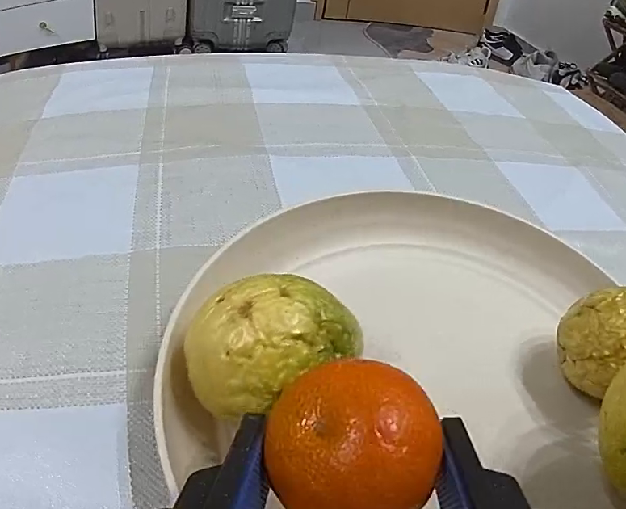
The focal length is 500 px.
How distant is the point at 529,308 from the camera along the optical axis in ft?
0.665

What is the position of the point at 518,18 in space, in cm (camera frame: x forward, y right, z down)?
(205.0, 95.2, -115.6)

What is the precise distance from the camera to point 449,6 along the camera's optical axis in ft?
6.838

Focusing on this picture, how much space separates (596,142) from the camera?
1.250ft

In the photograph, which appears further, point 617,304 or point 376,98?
point 376,98

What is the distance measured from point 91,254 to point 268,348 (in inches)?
4.62

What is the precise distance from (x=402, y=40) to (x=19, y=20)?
1.464m

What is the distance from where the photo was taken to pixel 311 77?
0.372 metres

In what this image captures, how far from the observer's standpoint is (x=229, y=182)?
254 mm

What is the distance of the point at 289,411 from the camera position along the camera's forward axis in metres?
0.101

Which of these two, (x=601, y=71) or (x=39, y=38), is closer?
(x=39, y=38)

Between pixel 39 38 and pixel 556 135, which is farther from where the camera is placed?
pixel 39 38

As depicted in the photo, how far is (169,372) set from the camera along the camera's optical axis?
13.6 cm

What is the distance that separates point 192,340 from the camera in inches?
5.31

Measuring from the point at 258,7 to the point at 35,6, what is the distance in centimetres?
70.7

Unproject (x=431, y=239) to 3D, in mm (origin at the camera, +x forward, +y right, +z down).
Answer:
(219, 53, -7)

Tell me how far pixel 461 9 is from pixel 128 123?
2.273m
